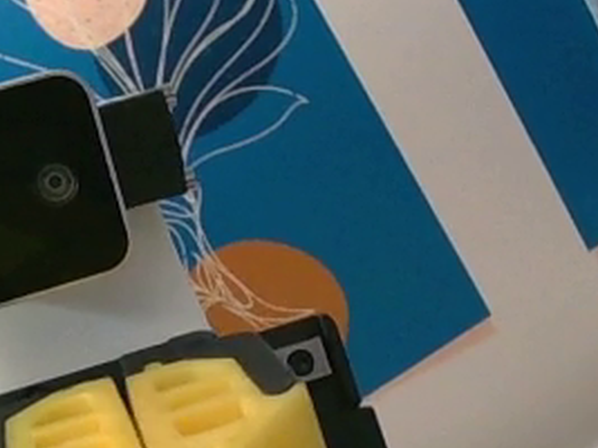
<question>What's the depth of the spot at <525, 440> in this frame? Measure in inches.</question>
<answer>I'd estimate 33.3 in.</answer>
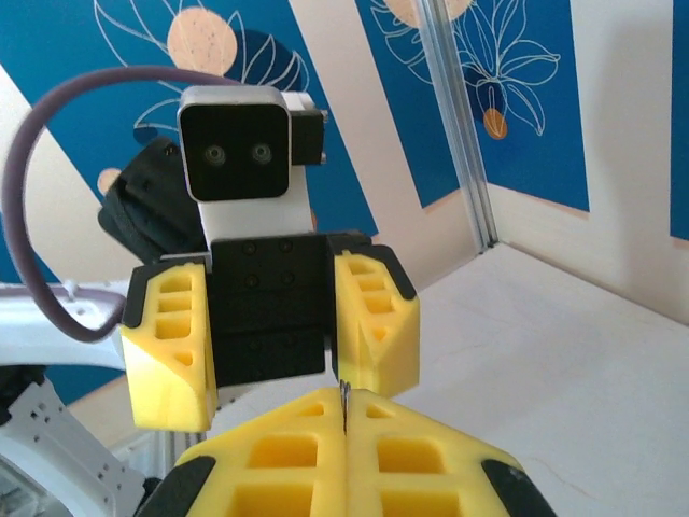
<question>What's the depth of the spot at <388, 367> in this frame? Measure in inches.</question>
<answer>I'd estimate 5.1 in.</answer>
